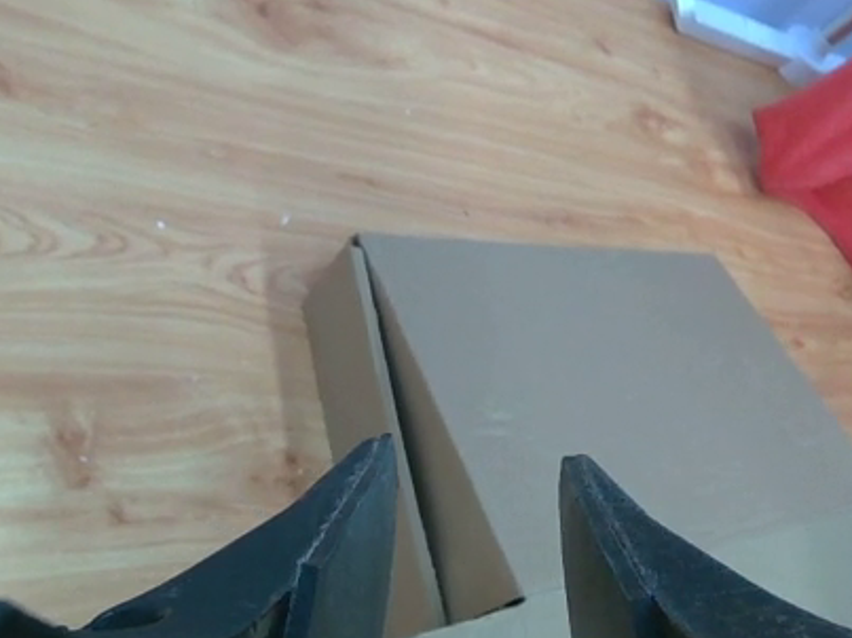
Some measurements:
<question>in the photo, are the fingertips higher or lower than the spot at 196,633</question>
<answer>higher</answer>
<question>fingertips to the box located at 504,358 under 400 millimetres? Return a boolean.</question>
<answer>true</answer>
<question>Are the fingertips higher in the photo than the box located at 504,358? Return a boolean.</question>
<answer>false</answer>
